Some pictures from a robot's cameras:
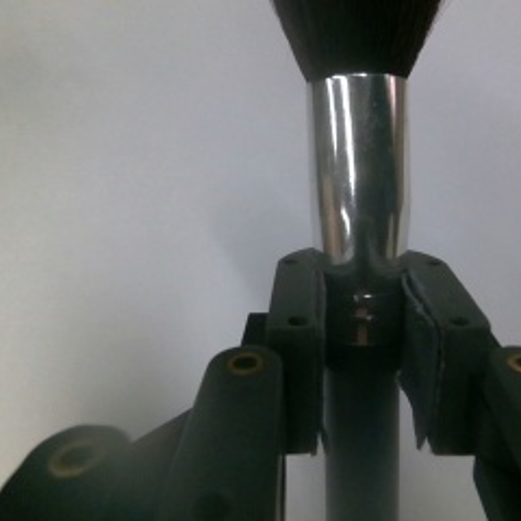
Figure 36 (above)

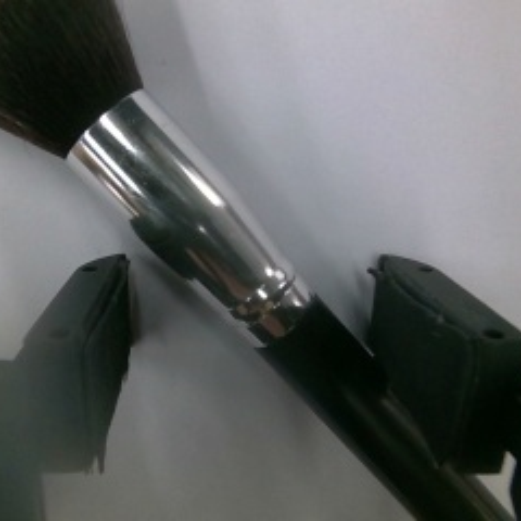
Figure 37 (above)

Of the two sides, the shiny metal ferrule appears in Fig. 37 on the left.
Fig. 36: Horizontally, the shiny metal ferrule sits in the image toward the right.
